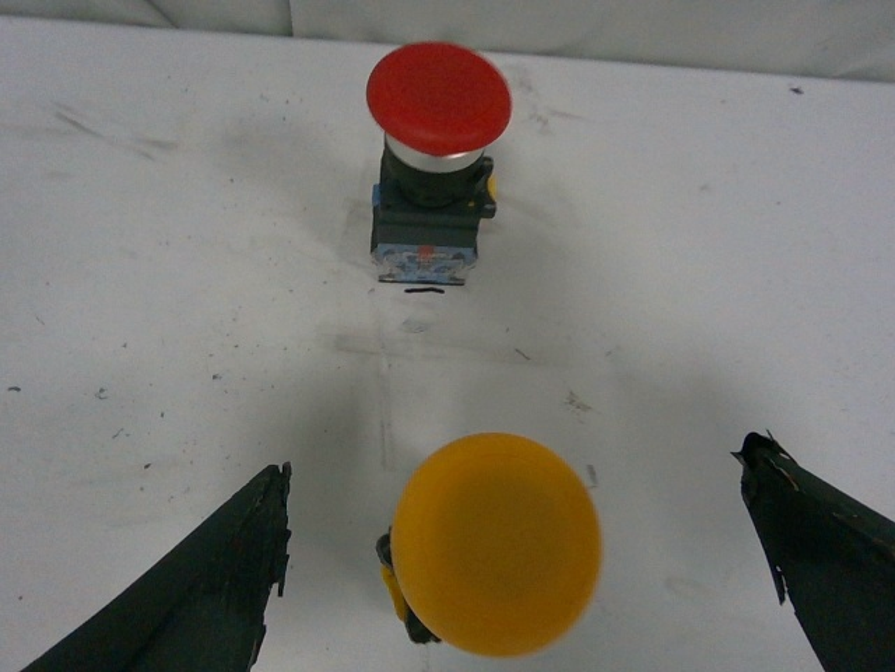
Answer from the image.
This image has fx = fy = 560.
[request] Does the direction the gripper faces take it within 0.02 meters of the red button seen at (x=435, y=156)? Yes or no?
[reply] no
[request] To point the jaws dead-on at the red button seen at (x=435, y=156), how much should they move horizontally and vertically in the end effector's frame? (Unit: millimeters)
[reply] 12 to the left, 39 up
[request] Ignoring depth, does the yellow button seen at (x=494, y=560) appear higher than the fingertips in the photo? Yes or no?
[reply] no
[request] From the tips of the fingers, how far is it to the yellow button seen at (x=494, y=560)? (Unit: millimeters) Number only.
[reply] 16
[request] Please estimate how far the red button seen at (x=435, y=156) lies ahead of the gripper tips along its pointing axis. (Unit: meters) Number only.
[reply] 0.075
